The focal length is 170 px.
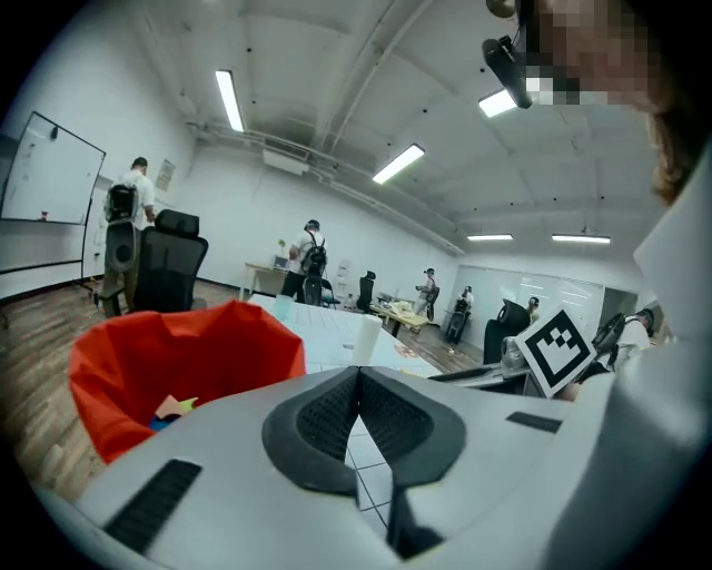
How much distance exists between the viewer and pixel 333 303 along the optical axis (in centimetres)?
322.1

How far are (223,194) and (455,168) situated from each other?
497.0 centimetres

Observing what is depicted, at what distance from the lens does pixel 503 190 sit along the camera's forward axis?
109.68 inches

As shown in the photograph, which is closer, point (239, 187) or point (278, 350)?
point (278, 350)

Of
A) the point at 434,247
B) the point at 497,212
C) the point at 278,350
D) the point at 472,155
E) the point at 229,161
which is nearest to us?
the point at 278,350

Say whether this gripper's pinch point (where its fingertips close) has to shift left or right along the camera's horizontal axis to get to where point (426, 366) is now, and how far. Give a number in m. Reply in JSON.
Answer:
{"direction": "right", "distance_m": 0.278}

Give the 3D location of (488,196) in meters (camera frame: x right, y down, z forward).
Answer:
(3.200, -2.135, 3.218)

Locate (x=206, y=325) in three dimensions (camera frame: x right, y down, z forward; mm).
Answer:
(-165, 46, 144)

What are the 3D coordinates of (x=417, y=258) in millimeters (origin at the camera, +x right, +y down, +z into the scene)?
(1824, -760, 4932)

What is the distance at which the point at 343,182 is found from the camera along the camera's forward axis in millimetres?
3582

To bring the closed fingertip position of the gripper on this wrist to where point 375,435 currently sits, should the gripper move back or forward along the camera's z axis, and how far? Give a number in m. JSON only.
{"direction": "back", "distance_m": 0.029}

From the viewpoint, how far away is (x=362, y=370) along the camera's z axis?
0.334ft

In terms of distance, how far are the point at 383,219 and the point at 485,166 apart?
2.720m

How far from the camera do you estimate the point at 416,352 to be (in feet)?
9.310

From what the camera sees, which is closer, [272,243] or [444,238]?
[272,243]

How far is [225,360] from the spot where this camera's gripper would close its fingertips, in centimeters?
16.5

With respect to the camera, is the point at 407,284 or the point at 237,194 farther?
the point at 407,284

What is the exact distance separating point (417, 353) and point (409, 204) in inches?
151.59

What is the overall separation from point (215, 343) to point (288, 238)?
3.781m

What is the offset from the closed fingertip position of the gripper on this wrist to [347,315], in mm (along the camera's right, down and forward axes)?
(-78, 167, 1031)

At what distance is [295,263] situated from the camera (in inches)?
85.05

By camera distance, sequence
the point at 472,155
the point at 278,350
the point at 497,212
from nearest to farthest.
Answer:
the point at 278,350 < the point at 472,155 < the point at 497,212

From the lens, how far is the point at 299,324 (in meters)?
0.738

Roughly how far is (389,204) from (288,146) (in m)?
2.725

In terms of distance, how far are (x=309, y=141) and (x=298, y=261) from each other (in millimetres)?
2813

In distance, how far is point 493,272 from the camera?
4267 mm

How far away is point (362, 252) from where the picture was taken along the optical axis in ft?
13.809
